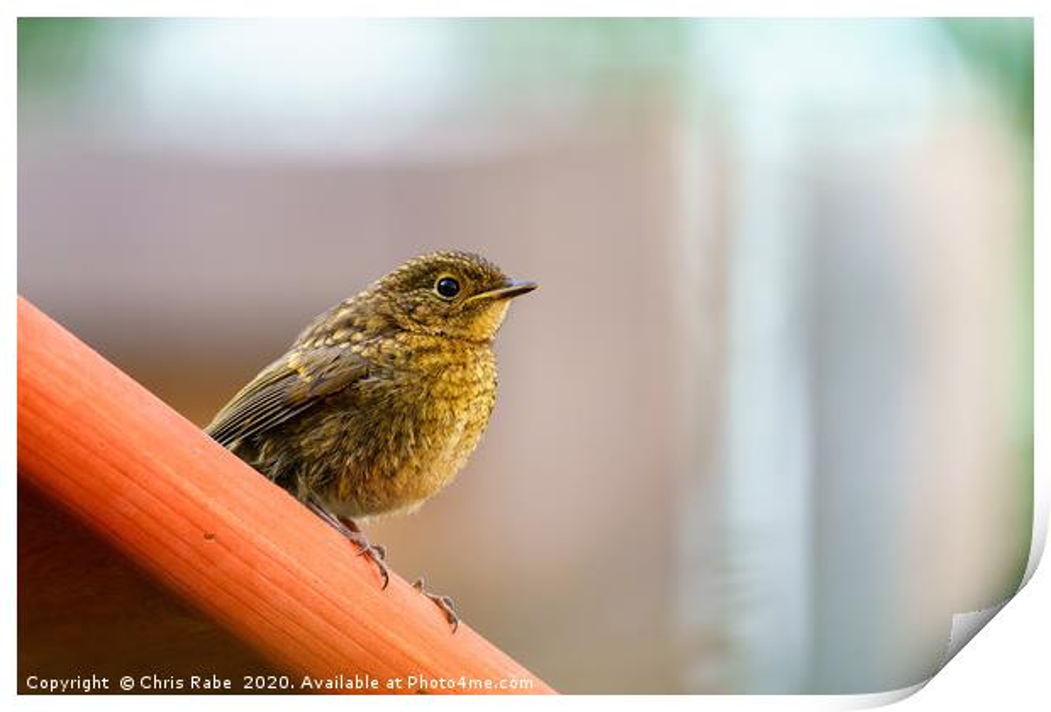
<question>What depth does the camera see the red painted pole at? Round it.</question>
<answer>16 inches</answer>
<question>Find the true width of the bird. Round it.</question>
<answer>2 inches</answer>
<question>For this image, determine the depth of the bird. Round it.</question>
<answer>20 inches</answer>
